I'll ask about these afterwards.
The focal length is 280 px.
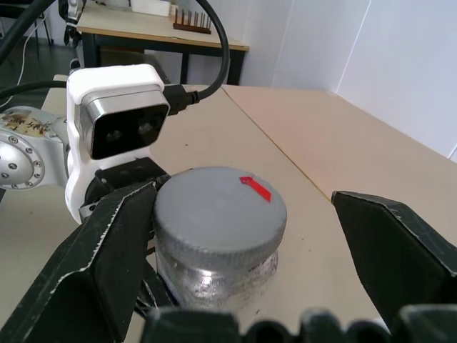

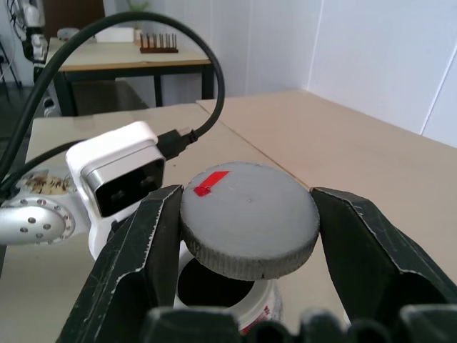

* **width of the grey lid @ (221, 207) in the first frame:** 4.4 cm
